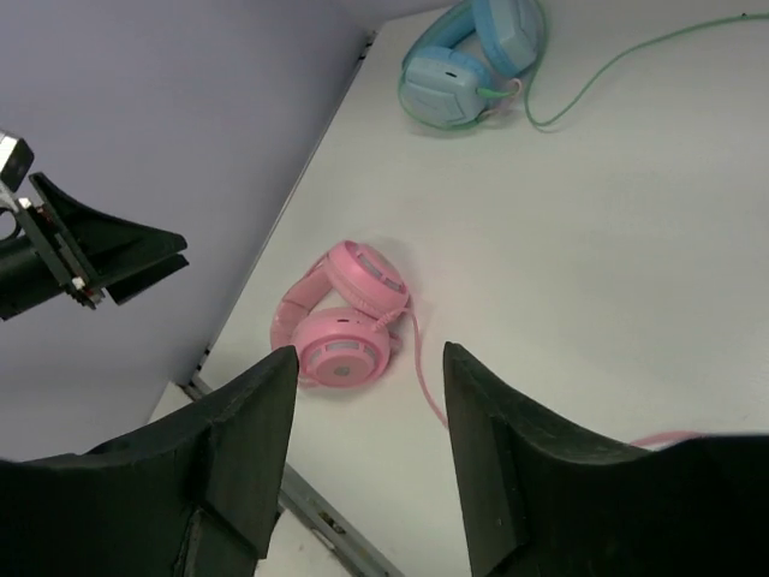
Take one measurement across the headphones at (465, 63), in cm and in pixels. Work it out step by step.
True span ≈ 15.0 cm
Opposite edges: (403, 63), (532, 63)
Span in the image = 532 - 403 = 129 px
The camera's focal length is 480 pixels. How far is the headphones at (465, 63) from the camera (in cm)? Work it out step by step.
Depth = focal length · true span / span in the image = 480 · 15.0 / 129 = 55.8 cm
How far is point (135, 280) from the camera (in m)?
0.435
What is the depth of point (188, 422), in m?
0.085
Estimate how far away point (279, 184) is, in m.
0.856
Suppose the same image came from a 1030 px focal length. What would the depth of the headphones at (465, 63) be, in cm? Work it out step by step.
Depth = focal length · true span / span in the image = 1030 · 15.0 / 129 = 119.8 cm
